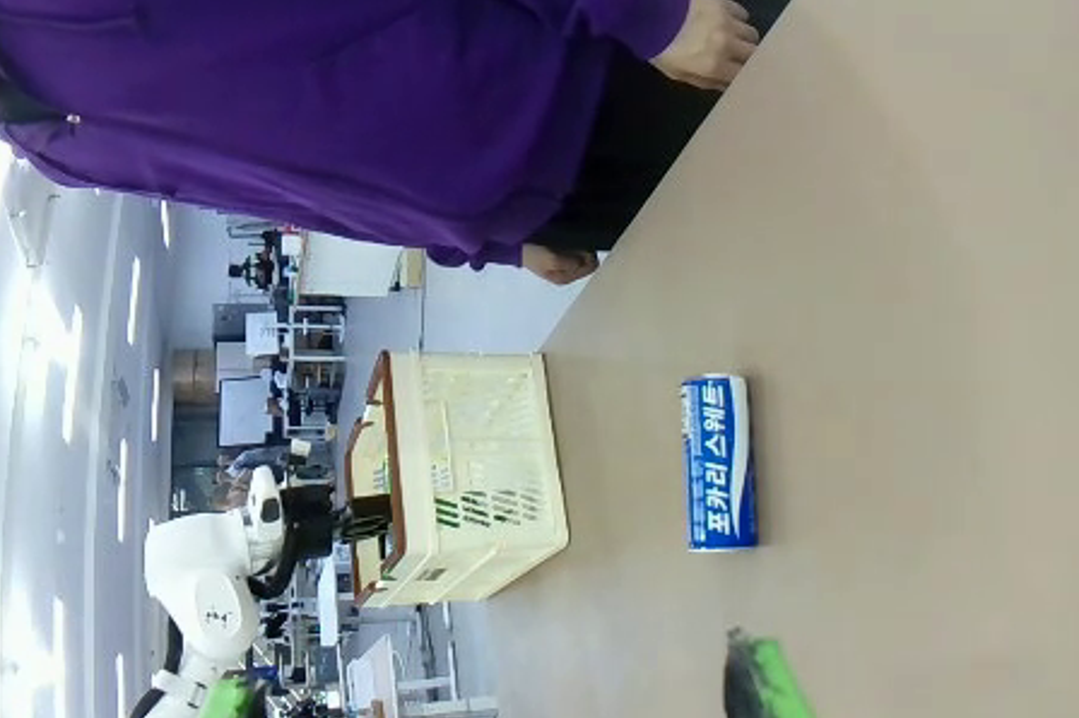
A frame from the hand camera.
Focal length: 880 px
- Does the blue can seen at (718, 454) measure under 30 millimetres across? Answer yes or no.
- no
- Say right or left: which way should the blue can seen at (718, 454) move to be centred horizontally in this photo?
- left
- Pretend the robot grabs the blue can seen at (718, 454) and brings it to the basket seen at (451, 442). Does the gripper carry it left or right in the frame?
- left
